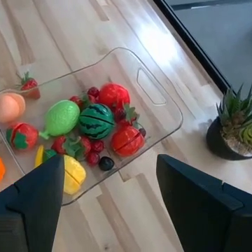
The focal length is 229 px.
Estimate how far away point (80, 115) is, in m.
0.387
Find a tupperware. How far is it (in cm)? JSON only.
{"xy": [152, 87], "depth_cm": 51.5}
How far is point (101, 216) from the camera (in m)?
0.363
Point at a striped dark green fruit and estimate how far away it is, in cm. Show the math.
Position in the image: (97, 120)
Opposite edges: (78, 121), (114, 121)
Span in pixels = 114 − 78 = 36 px
True span ≈ 6.0 cm
Distance from the camera = focal length × true span ÷ span in pixels = 229 × 6.0 ÷ 36 = 38.2 cm
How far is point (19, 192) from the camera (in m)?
0.068
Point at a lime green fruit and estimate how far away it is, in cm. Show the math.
Position in the image: (61, 117)
Opposite edges: (55, 136), (67, 99)
Span in pixels = √((67 − 55)² + (136 − 99)²) = 39 px
True span ≈ 6.8 cm
Distance from the camera = focal length × true span ÷ span in pixels = 229 × 6.8 ÷ 39 = 39.9 cm
